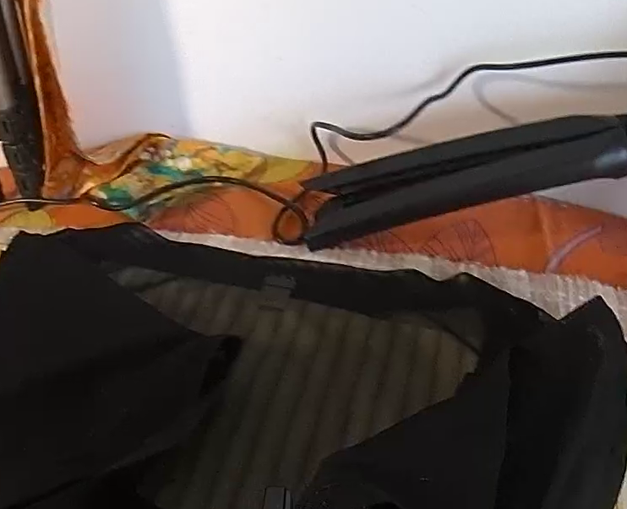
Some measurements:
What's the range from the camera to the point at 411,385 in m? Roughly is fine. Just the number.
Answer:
0.18
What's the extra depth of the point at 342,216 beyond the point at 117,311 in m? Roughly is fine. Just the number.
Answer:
0.04
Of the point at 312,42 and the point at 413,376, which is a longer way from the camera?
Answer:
point at 312,42
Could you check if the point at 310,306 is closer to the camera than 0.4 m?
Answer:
yes
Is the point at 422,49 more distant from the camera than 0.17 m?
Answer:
yes
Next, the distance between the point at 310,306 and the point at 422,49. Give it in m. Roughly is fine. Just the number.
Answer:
0.15
